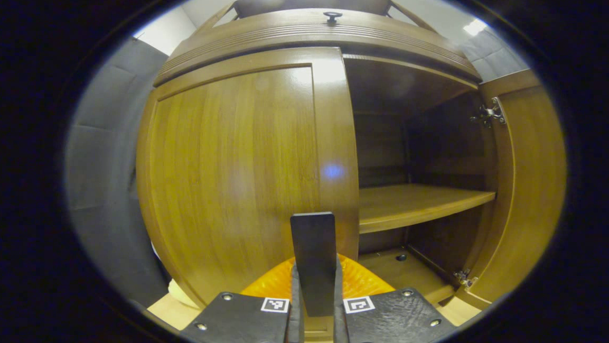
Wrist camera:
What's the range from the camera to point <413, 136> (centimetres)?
about 42.3 centimetres
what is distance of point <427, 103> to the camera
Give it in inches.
about 11.2 inches
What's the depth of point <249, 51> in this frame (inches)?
about 6.1 inches
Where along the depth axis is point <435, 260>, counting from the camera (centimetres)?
about 30.6 centimetres
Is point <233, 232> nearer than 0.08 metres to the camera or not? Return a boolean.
false
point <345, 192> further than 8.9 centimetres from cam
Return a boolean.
true
